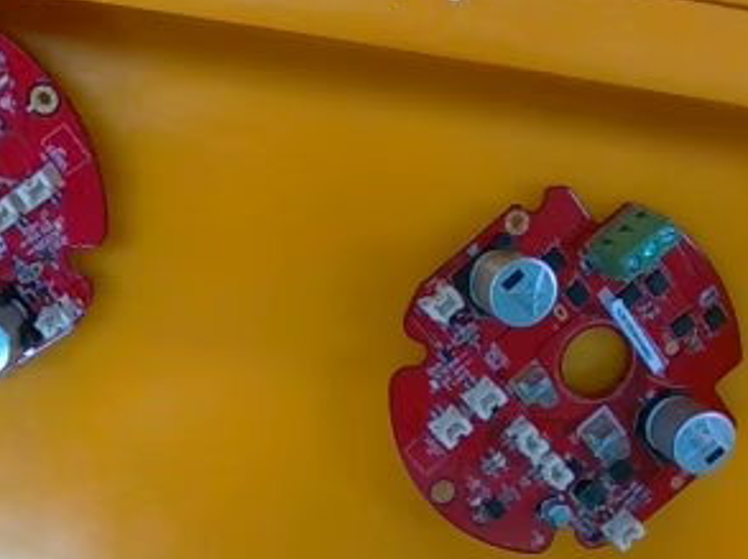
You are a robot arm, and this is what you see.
If this photo were flipped left-to-right, on which side would the round red circuit board at <496, 435> appear, left or right?
[A] left [B] right
A
If the camera swivels sideways, in which direction, left or right, does the round red circuit board at <496, 435> get centred before it is lost?
[A] right [B] left
A
